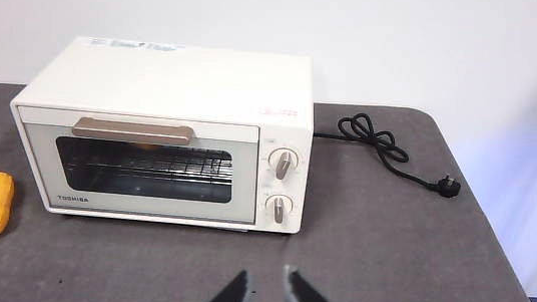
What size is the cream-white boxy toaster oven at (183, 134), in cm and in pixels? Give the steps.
Physical size ≈ 35.7 cm
Opposite edges: (16, 119), (310, 146)
Apparent size = √((310 - 16)² + (146 - 119)²) = 295 px
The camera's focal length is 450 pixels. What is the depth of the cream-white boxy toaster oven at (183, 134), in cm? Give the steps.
Distance = focal length · physical size / apparent size = 450 · 35.7 / 295 = 54.5 cm
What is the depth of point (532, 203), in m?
1.248
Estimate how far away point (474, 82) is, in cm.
100.4
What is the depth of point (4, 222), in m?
0.628
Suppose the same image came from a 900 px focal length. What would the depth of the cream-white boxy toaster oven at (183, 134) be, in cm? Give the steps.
Distance = focal length · physical size / apparent size = 900 · 35.7 / 295 = 108.9 cm
